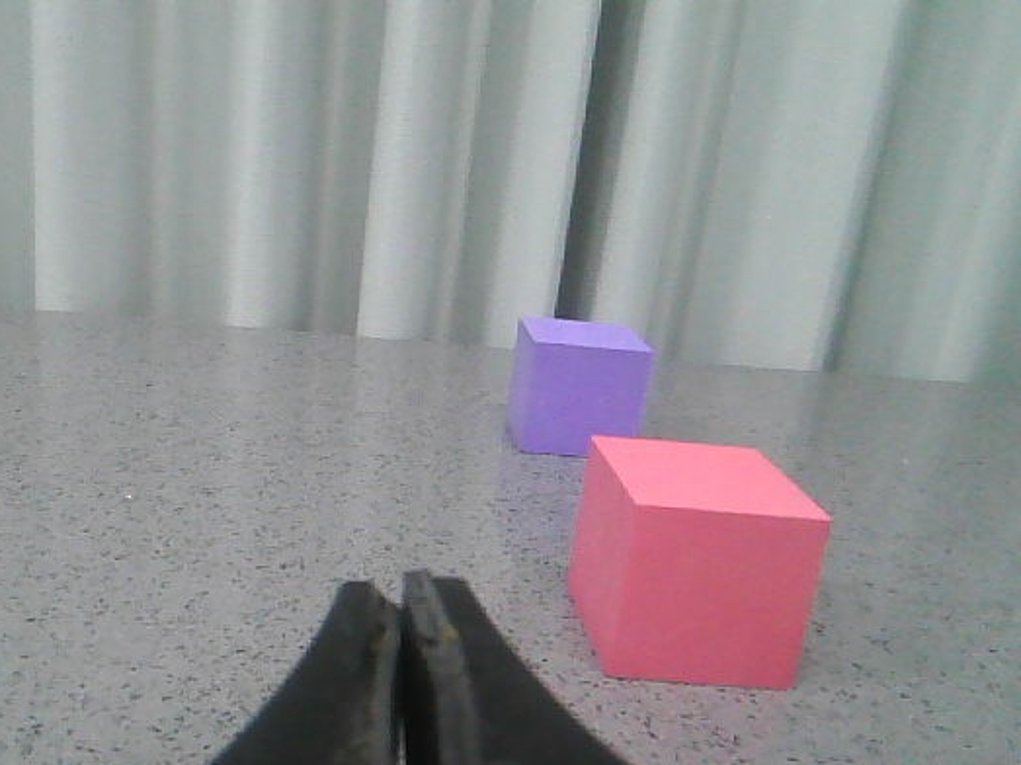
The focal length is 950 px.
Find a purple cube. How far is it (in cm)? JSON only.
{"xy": [580, 371], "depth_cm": 48.3}
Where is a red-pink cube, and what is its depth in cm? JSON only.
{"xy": [697, 541], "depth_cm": 28.9}
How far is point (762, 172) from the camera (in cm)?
70.7
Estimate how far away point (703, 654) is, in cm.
30.3
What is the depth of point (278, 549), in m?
0.367
